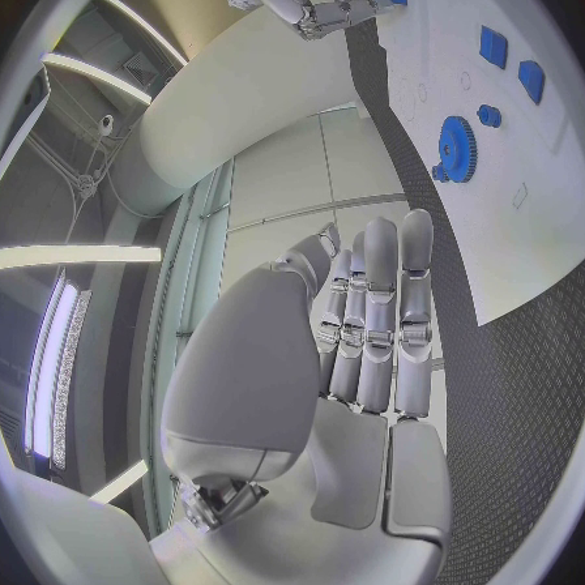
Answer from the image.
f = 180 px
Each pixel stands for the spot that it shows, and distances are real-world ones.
Going straight from point (391,129) to point (166,220) covers 2.35 m.
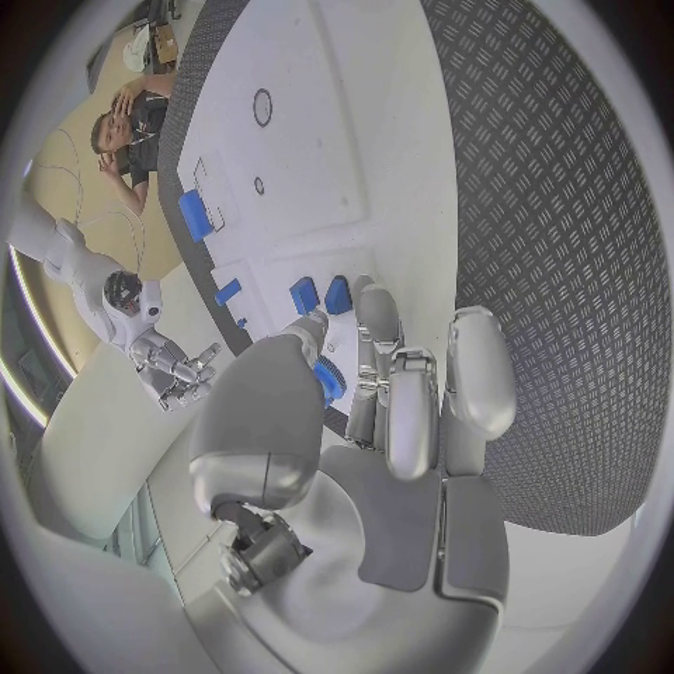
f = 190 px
Going straight from point (323,229) to point (183,457) covers 1.86 m.
